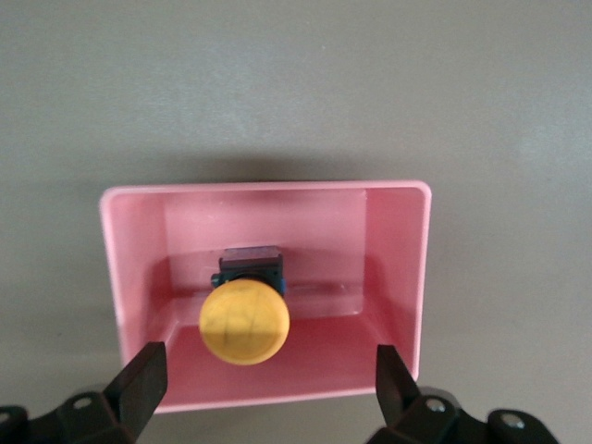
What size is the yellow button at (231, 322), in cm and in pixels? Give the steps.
True size ≈ 3.8 cm
Edge pixels: (199, 322), (289, 322)
Size in the image = 289 − 199 = 90 px
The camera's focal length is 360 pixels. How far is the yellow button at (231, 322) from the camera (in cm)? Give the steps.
Distance from the camera = focal length × true size / size in the image = 360 × 3.8 / 90 = 15.2 cm
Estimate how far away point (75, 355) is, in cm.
22.9
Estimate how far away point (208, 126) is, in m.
0.211
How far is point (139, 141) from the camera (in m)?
0.207
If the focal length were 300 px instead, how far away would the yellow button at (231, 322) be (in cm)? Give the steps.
Distance from the camera = focal length × true size / size in the image = 300 × 3.8 / 90 = 12.7 cm
